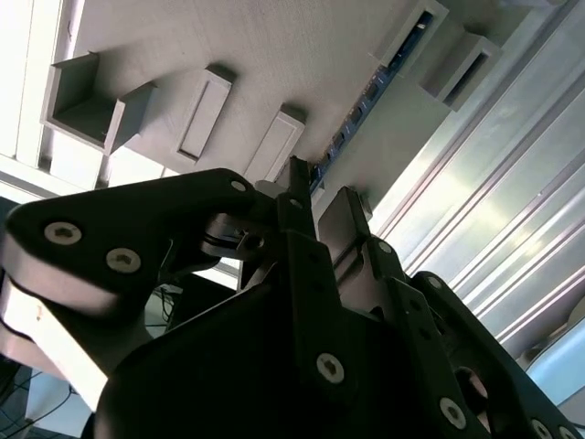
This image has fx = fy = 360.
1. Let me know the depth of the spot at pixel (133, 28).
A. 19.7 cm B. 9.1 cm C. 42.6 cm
A
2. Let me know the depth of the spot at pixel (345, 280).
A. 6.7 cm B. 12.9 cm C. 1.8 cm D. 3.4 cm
B
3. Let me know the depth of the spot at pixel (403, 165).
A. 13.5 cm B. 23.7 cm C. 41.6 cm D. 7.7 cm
B
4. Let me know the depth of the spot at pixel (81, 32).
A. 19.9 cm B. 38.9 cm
A
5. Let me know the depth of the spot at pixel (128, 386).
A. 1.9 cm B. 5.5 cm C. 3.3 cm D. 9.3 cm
B
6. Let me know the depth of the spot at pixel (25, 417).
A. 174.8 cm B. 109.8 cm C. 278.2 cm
A
